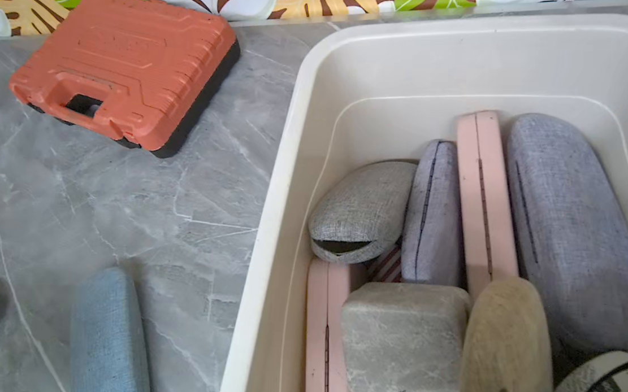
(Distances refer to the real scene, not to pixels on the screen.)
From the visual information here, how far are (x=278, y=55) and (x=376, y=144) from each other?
0.893 feet

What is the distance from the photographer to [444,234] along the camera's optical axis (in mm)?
234

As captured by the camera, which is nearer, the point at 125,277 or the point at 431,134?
the point at 431,134

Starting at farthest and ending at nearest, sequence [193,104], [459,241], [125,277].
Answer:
[193,104] → [125,277] → [459,241]

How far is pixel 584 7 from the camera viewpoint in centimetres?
46.1

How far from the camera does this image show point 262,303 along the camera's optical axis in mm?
191

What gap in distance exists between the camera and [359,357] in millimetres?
204

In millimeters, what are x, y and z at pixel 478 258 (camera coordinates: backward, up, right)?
(-230, -36, 103)

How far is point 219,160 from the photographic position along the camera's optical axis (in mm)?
475

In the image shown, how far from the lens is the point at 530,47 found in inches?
9.41

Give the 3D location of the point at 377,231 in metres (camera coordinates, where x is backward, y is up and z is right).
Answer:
(-0.221, -0.020, 0.038)

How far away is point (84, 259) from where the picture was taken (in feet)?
1.49

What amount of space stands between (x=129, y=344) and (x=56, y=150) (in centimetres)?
32.0

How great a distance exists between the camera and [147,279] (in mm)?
423

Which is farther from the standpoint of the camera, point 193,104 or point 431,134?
point 193,104

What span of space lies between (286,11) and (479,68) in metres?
0.41

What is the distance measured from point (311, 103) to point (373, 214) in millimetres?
79

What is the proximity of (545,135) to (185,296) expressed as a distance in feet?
1.17

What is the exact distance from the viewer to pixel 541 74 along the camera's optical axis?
0.25 meters

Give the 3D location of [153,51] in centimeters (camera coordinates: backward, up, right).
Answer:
(-50.5, 17.2, -20.3)

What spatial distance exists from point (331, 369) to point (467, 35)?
21.4 cm

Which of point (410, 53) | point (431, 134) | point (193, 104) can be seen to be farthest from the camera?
point (193, 104)

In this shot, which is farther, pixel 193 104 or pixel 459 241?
pixel 193 104
